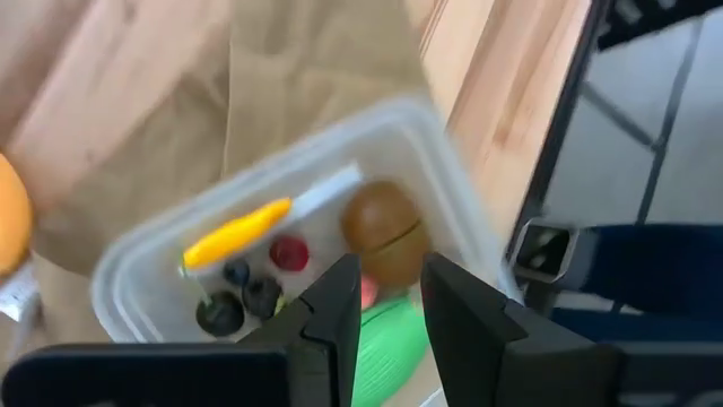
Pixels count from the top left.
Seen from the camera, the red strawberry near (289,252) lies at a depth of 22.4 centimeters.
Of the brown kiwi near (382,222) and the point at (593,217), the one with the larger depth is the point at (593,217).
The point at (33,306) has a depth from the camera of 18.1 centimeters.
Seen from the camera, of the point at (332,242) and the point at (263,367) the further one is the point at (332,242).
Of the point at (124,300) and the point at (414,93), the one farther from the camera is the point at (414,93).
